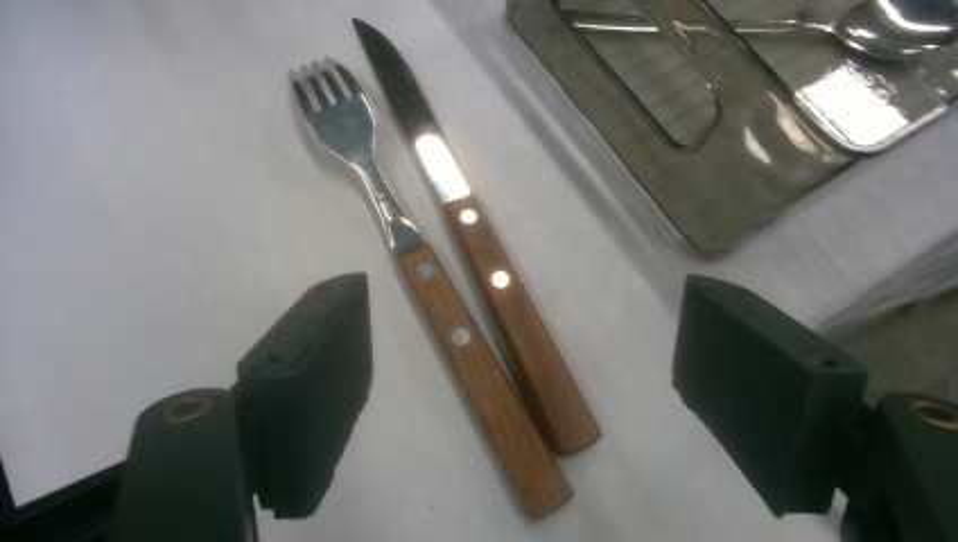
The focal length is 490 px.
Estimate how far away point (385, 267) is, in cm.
18.4
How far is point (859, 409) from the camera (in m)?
0.065
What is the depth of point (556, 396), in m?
0.161
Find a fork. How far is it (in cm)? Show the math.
Pixel: (333, 105)
Opposite edges: (312, 63), (548, 511)
Apparent span = √((548 - 312)² + (511 - 63)²) = 506 px
Real span ≈ 19.3 cm
Distance from the camera = focal length · real span / apparent span = 490 · 19.3 / 506 = 18.7 cm
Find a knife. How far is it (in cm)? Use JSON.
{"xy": [561, 409], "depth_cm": 15.9}
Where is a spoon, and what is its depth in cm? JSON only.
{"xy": [893, 28], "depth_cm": 21.7}
